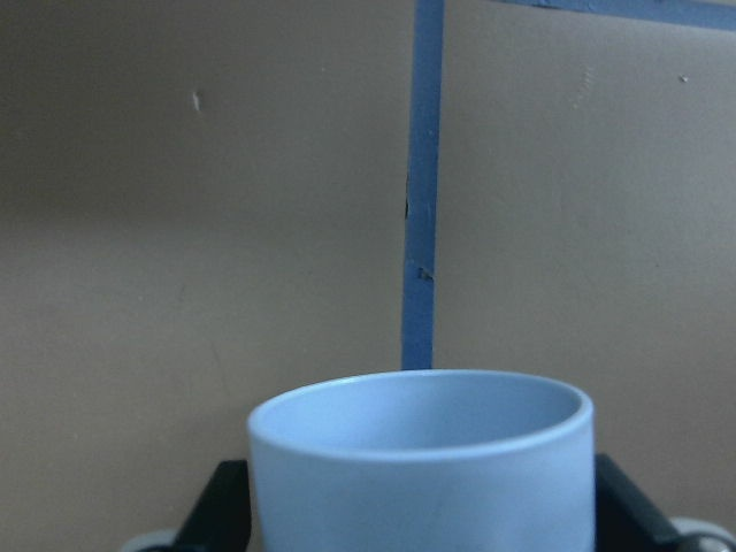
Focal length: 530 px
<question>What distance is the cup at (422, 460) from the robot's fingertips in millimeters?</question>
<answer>The cup at (422, 460) lies roughly 56 millimeters from the fingertips.</answer>
